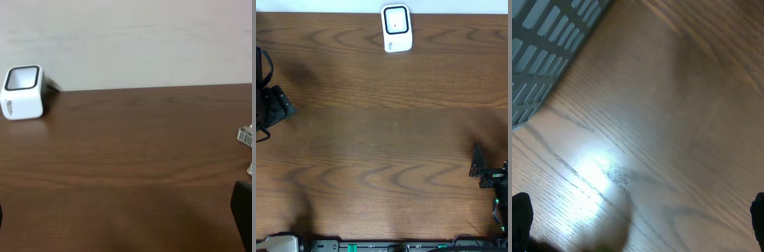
distance camera the surface at (128,150)
Report lengths in meters. Digits only.
0.393
camera-to-surface at (158,74) minus camera-to-surface at (169,186)? Report lengths in meters. Digits only.
0.272
what depth is the surface at (22,65) at
Report lengths in meters. Digits only.
0.575
